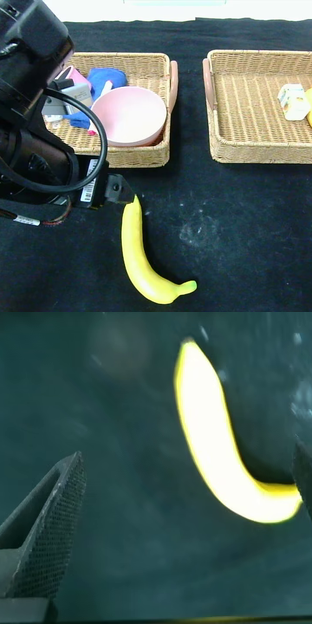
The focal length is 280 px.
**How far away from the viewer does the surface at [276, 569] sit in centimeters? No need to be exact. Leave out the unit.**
32

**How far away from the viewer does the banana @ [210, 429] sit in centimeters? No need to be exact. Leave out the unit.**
21

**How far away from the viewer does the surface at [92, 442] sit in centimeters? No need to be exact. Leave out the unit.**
23

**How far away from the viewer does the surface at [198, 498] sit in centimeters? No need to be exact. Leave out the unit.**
26

